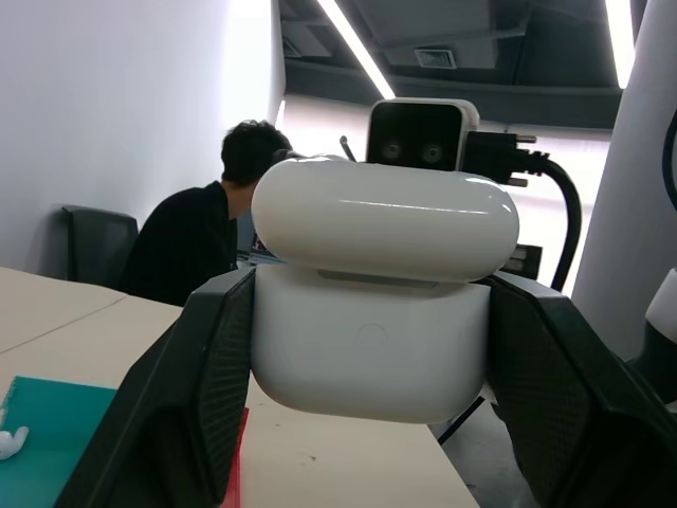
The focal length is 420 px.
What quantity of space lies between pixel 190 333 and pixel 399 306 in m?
0.041

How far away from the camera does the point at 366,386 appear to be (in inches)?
3.27

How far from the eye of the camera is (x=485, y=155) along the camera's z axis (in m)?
0.180

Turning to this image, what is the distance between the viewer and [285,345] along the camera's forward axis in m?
0.085

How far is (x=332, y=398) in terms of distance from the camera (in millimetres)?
84

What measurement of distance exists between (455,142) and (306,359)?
0.132 meters

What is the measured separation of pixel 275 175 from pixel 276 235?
0.012m

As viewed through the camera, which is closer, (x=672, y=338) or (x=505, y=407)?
(x=505, y=407)

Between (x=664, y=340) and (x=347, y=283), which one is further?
(x=664, y=340)

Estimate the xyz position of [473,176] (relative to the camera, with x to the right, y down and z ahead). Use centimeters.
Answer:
(2.8, -1.6, 8.5)

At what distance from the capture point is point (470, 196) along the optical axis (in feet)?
0.259

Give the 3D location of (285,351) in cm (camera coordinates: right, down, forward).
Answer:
(-1.1, 1.9, 8.5)

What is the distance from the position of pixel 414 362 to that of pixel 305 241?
3.2 centimetres

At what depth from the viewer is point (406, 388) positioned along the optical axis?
0.082 meters

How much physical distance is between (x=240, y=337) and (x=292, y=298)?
13 mm

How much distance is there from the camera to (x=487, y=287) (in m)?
0.088

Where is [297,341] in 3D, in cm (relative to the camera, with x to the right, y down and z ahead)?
(-0.8, 1.7, 8.5)

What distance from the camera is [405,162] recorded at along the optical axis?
0.615 ft

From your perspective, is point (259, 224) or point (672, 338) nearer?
point (259, 224)

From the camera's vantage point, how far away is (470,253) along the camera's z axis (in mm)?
78
